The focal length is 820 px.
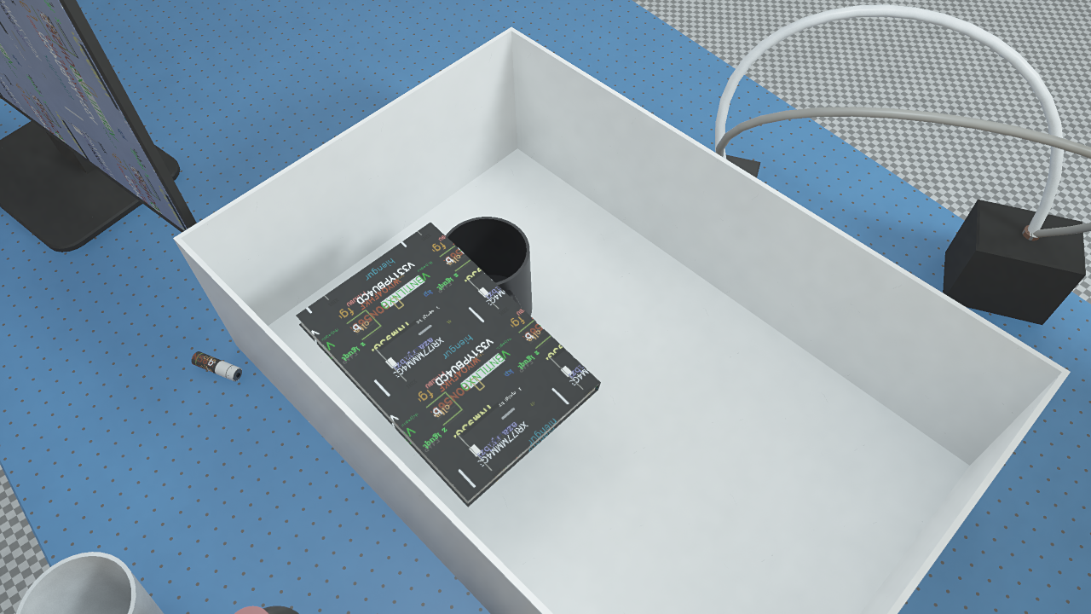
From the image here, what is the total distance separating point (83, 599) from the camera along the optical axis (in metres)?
0.639

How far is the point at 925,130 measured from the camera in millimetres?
2359

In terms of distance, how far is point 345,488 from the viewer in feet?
2.448

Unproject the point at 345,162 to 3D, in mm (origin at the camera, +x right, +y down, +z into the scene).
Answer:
(-192, -139, 790)

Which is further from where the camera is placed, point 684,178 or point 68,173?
point 68,173

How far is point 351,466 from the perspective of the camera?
0.754 meters

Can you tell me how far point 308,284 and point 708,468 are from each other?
44.4 cm

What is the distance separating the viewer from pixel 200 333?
845mm

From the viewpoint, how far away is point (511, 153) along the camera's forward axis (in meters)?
0.987

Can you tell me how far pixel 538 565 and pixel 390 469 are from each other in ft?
0.580

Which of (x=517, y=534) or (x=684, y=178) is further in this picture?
(x=684, y=178)

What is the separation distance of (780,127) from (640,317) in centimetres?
34.3

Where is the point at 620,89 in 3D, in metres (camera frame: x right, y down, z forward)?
(0.097, -0.280, 1.057)

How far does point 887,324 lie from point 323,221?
21.17 inches

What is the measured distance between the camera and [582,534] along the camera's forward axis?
28.19 inches

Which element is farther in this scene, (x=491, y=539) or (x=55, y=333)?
(x=55, y=333)

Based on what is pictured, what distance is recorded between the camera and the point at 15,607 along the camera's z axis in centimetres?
161.3

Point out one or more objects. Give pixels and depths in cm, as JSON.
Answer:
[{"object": "book", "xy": [448, 360], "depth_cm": 69.1}]
